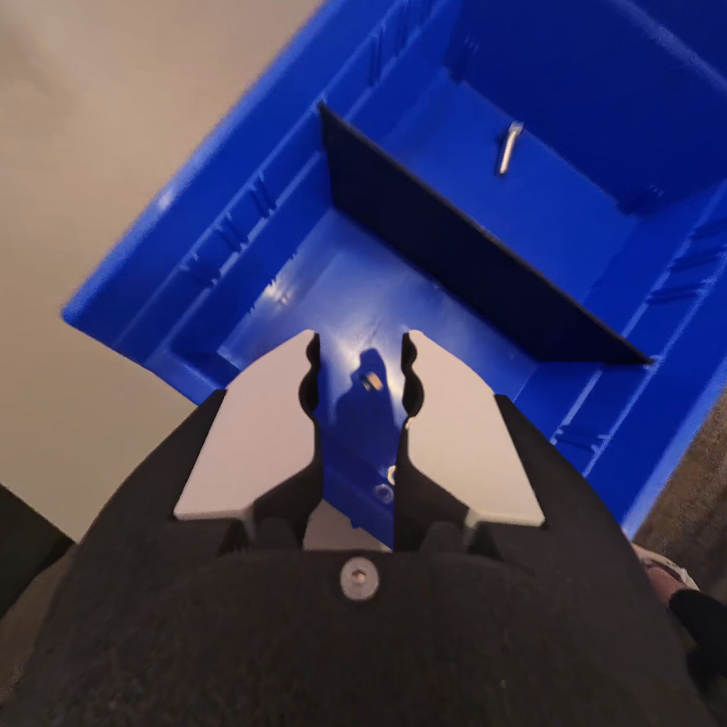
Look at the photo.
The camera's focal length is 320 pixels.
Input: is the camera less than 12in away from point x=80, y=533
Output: yes
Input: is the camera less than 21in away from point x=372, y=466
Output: yes
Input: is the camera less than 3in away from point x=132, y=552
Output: yes
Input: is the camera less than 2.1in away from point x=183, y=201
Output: no
